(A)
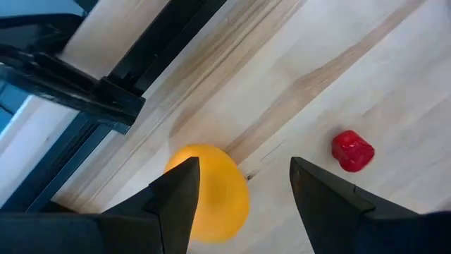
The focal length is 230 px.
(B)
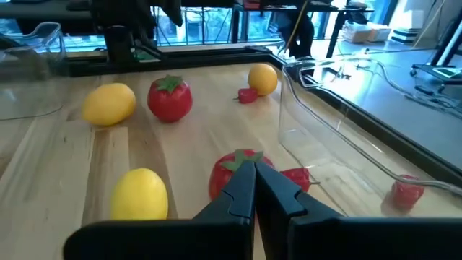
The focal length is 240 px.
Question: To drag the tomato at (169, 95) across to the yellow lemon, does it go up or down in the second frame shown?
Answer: down

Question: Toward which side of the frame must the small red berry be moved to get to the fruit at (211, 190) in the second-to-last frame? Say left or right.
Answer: left

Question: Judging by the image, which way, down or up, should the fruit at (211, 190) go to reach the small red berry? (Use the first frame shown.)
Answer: up

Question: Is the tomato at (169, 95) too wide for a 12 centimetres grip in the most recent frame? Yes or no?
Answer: no

